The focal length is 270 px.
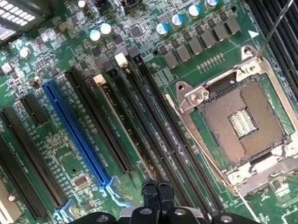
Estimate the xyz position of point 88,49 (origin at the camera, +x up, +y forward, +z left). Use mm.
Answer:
(48, 205, 47)

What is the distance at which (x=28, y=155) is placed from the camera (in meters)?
0.203

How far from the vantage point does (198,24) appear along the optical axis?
0.204 metres

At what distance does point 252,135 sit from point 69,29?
16.3 centimetres

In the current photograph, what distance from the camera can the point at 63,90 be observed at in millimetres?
208

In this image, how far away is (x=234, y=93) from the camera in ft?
0.679

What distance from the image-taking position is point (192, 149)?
212 millimetres

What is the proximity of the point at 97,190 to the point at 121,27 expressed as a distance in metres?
0.131

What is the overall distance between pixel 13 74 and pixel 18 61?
0.011 metres

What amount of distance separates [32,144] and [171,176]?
11.4 centimetres

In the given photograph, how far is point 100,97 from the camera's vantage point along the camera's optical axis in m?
0.209

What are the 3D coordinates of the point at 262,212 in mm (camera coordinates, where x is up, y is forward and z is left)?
(-81, 218, -92)

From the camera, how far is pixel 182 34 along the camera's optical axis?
204 millimetres

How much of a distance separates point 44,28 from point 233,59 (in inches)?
5.80

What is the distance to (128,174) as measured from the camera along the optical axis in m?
0.215

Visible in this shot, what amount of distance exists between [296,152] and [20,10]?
0.724 ft

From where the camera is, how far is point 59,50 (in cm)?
20.5

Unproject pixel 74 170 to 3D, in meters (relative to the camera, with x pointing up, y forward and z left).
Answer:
(-0.047, 0.214, 0.060)
